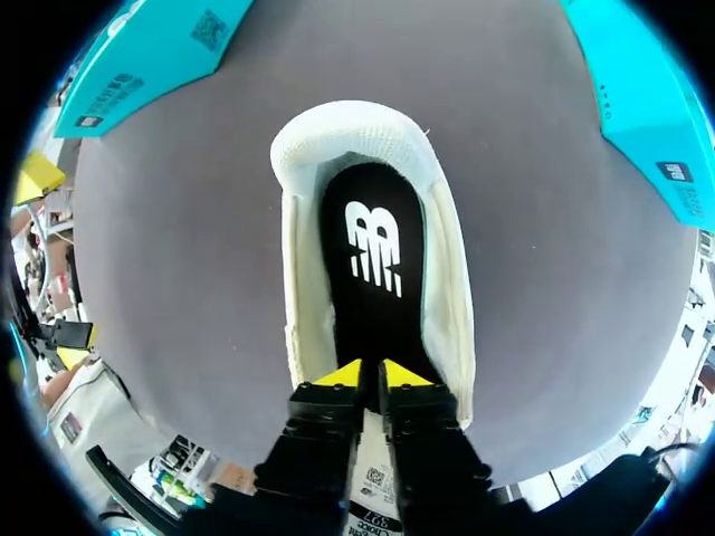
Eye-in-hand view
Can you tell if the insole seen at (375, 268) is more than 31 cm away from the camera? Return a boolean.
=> false
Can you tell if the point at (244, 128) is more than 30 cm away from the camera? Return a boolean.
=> false
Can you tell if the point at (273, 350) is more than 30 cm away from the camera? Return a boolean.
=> false
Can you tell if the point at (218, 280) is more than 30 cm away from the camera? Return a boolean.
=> false
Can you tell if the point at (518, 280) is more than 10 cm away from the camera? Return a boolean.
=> true
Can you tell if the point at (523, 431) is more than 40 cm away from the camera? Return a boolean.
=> false
